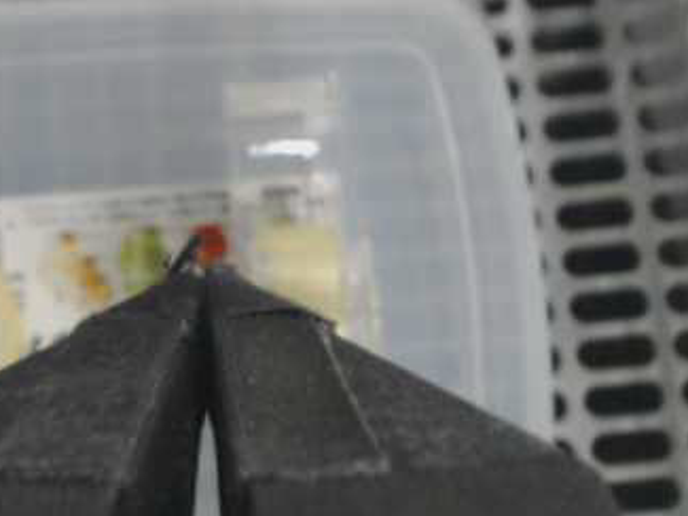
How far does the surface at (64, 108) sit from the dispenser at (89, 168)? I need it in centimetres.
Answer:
1.7
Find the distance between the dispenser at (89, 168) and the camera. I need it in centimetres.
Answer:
32.8
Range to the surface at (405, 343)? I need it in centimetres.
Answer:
33.0
